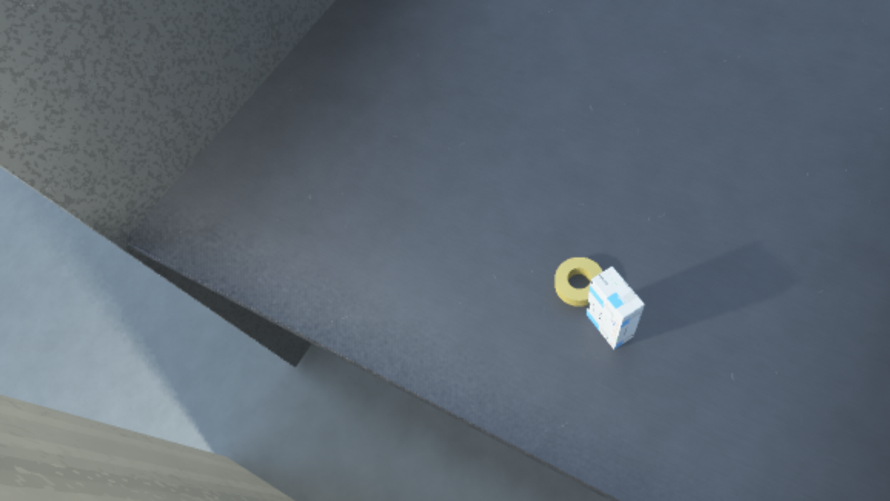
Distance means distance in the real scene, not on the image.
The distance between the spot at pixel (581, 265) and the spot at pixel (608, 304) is 12.3 cm.
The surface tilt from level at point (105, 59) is 90 deg.
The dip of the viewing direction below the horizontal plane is 58 deg.
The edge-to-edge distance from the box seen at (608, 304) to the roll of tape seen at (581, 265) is 1.0 cm.
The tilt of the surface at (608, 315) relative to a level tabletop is 89 deg.
